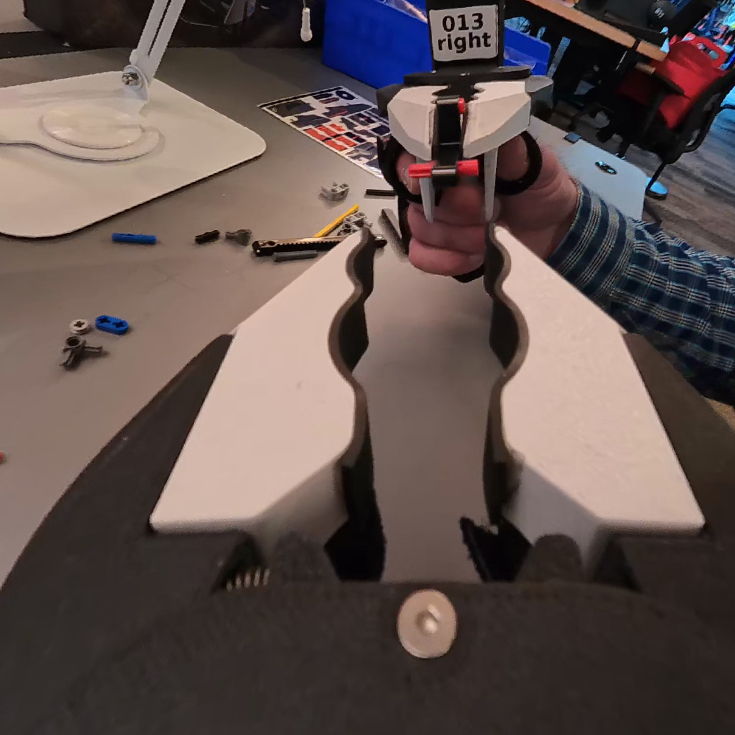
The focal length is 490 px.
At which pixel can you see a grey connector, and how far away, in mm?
[80, 351], 263 mm

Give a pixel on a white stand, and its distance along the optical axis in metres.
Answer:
[55,142], 0.353 metres

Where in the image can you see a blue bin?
(371, 28)

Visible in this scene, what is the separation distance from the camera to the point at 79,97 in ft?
1.33

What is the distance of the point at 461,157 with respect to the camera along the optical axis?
0.16 meters

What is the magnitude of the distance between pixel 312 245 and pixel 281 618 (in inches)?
12.67

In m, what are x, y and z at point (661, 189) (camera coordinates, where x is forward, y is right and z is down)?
(2.556, 1.748, -1.055)

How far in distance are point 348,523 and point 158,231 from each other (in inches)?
8.95

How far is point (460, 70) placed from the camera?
25.4 centimetres

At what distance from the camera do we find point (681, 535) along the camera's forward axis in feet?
0.20

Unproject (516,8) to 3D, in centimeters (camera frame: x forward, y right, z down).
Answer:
(153.8, 54.5, -131.9)

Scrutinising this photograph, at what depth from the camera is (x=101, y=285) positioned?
0.30 m

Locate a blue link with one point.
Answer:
[112,324]

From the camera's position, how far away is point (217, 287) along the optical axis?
31.7 cm

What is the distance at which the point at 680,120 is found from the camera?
1692mm

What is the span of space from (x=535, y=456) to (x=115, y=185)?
37.0 cm

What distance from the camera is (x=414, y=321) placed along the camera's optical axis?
0.34 metres

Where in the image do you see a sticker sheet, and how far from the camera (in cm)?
(327, 123), 50.1 cm

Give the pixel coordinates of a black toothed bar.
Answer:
(298, 244)

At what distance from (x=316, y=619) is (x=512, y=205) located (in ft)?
0.88
